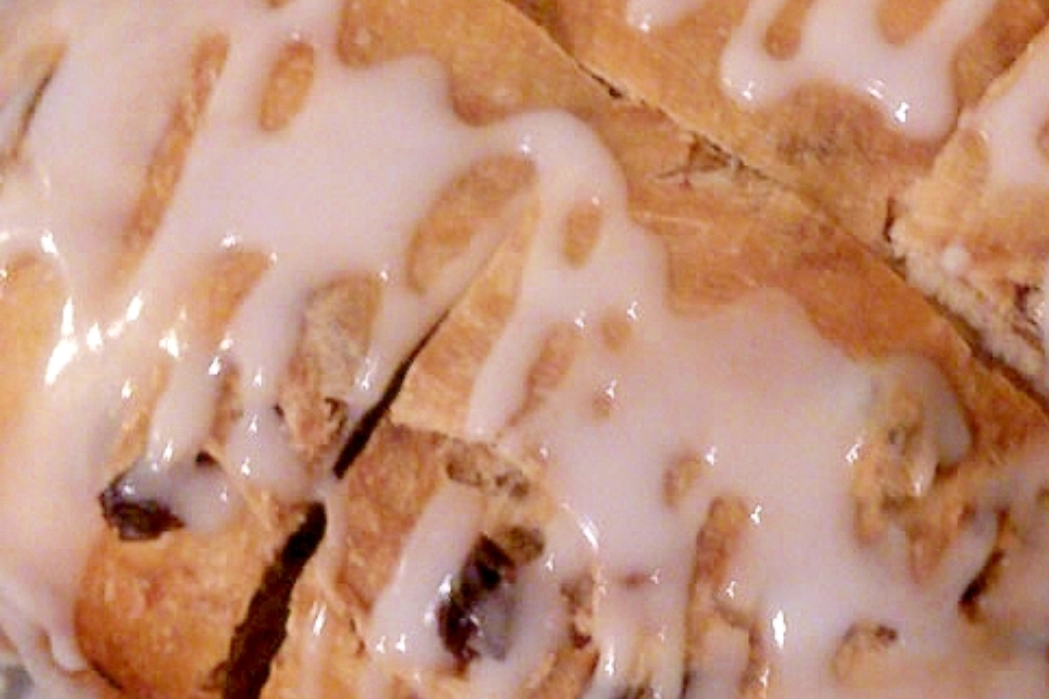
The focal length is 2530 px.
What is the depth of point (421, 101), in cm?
32.0
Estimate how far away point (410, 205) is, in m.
0.315
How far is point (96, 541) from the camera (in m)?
0.320
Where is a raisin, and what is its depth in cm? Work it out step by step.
Pixel: (479, 604)
Edge pixels: (466, 663), (490, 538)
Size in the image = √((490 - 466)² + (663 - 538)²) = 127 px
Actual size ≈ 1.5 cm
Distance = focal length × actual size / size in the image = 2530 × 1.5 / 127 = 29.9 cm
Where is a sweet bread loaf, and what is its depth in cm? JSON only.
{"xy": [693, 634], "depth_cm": 30.4}
